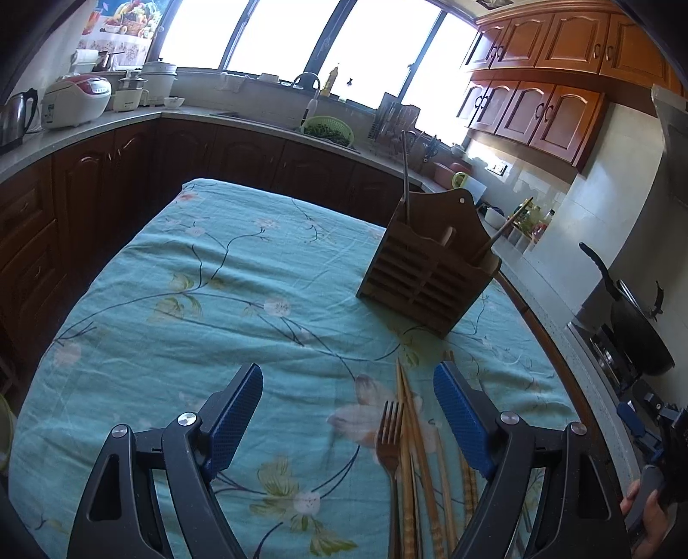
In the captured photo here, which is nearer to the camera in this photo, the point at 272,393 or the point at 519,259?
the point at 272,393

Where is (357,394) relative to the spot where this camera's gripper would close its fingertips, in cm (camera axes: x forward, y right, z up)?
(10.5, 0.8, -5.8)

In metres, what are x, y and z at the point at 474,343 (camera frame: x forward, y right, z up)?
(0.378, 0.199, -0.077)

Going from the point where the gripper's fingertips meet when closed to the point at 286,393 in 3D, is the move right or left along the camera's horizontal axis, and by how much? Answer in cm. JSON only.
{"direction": "left", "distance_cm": 5.2}

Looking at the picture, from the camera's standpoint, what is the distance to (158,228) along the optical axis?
294 mm

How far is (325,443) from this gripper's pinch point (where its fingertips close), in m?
0.101

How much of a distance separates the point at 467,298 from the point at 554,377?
1.075 feet

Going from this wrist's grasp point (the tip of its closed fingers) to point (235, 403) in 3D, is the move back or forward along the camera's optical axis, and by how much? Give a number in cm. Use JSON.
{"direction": "back", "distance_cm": 4.7}

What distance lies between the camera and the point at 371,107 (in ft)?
4.965

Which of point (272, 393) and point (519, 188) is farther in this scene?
point (519, 188)

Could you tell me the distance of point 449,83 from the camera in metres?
1.420

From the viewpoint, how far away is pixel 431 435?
0.224 meters

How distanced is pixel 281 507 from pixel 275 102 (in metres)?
1.853

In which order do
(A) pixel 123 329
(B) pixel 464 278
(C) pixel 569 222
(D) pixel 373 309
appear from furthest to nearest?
(C) pixel 569 222 → (D) pixel 373 309 → (B) pixel 464 278 → (A) pixel 123 329

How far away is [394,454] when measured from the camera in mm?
196

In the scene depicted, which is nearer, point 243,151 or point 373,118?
point 243,151

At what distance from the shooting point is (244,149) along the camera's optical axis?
104.8 cm

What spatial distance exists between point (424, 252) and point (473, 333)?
190 millimetres

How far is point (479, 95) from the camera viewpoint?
1218 mm

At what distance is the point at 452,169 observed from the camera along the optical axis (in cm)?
150.6

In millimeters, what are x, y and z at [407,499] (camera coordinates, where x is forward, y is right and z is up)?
(162, 48, -165)

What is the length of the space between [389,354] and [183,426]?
250 mm

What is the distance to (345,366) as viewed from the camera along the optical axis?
25.5 cm

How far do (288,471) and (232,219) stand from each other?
1.190 feet

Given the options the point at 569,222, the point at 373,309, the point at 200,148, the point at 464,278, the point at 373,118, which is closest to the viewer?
the point at 464,278

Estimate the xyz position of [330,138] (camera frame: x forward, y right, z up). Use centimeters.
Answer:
(127.0, -10.1, 85.4)

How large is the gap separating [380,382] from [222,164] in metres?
1.269
